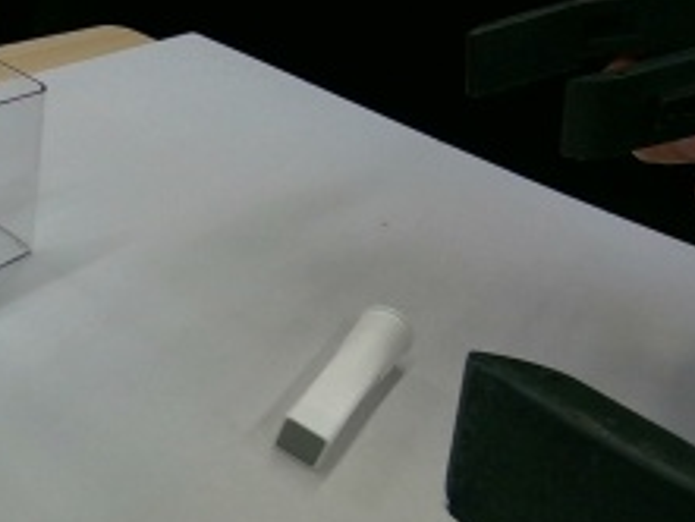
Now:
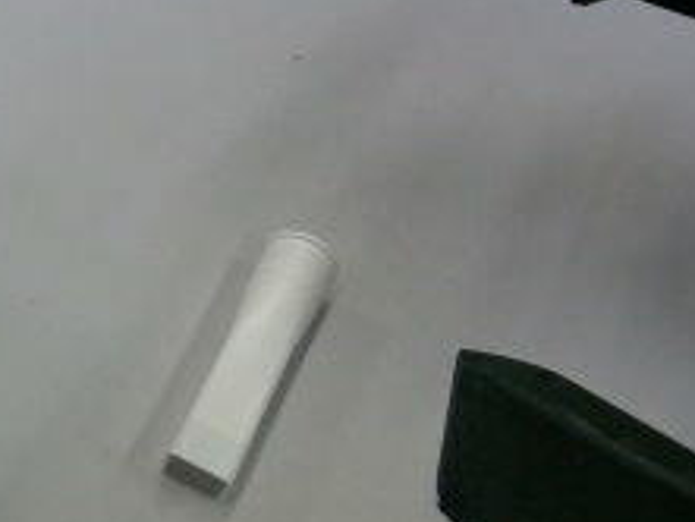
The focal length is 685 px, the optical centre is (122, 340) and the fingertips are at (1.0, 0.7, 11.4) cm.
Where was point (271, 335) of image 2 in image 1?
[361, 364]
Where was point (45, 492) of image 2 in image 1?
[187, 441]
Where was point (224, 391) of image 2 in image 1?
[325, 388]
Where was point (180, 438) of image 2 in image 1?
[293, 410]
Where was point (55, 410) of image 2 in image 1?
[197, 394]
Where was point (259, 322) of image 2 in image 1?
[353, 355]
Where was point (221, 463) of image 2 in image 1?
[322, 428]
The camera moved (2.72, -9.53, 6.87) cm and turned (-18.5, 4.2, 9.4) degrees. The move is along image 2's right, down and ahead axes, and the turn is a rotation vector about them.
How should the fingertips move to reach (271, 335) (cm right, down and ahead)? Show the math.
Match in image 1: (361, 364)
Lens distortion: small
Corrected for the turn = (361, 364) rotated by (18.5, -4.2, -9.4) degrees = (299, 103)
Shift in y = 103 - 335 = -232 px
Pixels from centre = 103 - 340 = -237 px
Depth = (focal length * move down - pixels from centre * move ahead) / shift = (685 * (-9.53) - (-237) * 6.87) / (-232) = (-6528.05 - (-1628.19)) / (-232) = -4899.86 / (-232) = 21.1 cm
Right of the camera = (x - centre x) * depth / focal length = (271 - 122) * 21.1 / 685 = 4.6 cm
Down from the camera = (y - centre y) * depth / focal length = (335 - 340) * 21.1 / 685 = -0.2 cm
Offset = (right, down, depth) - fingertips = (4.6, -0.2, 21.1) - (1.0, 0.7, 11.4) = (3.6, -0.9, 9.7) cm
Between the fingers? no
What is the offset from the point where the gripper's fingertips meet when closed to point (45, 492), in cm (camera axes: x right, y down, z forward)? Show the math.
Match in image 1: (187, 441)
Lens distortion: small
Corrected for the turn = (187, 441) rotated by (18.5, -4.2, -9.4) degrees = (134, 211)
Shift in y = 211 - 492 = -281 px
Pixels from centre = 211 - 340 = -129 px
Depth = (focal length * move down - pixels from centre * move ahead) / shift = (685 * (-9.53) - (-129) * 6.87) / (-281) = (-6528.05 - (-886.23)) / (-281) = -5641.82 / (-281) = 20.1 cm
Right of the camera = (x - centre x) * depth / focal length = (45 - 122) * 20.1 / 685 = -2.3 cm
Down from the camera = (y - centre y) * depth / focal length = (492 - 340) * 20.1 / 685 = 4.5 cm
Offset = (right, down, depth) - fingertips = (-2.3, 4.5, 20.1) - (1.0, 0.7, 11.4) = (-3.3, 3.8, 8.7) cm
Between the fingers? no
